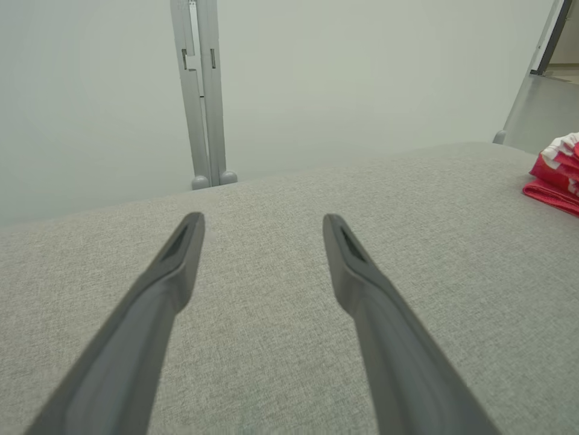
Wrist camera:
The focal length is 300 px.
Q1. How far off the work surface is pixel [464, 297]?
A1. 0.0 cm

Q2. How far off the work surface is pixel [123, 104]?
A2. 5.0 cm

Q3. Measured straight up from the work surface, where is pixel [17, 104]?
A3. 6.9 cm

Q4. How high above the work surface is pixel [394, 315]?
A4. 12.3 cm

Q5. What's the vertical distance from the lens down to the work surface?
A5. 18.1 cm

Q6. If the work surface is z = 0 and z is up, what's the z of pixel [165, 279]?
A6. 12.6 cm

